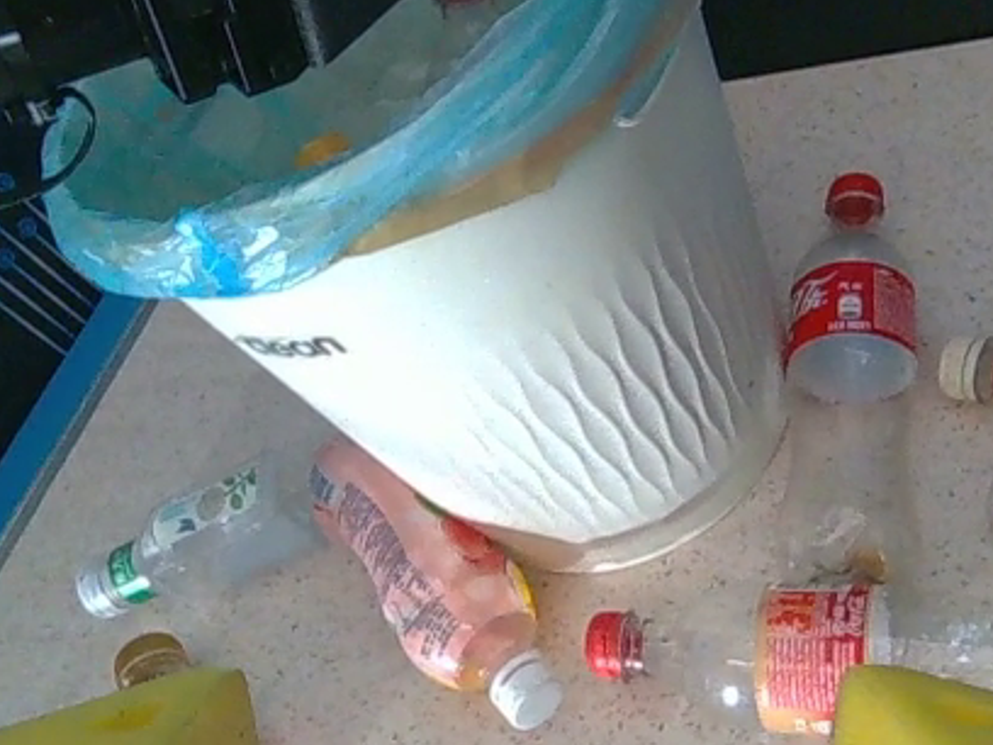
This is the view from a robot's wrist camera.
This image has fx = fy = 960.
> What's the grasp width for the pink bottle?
Approximately 6.3 centimetres.
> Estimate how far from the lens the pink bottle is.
Approximately 45.2 centimetres.
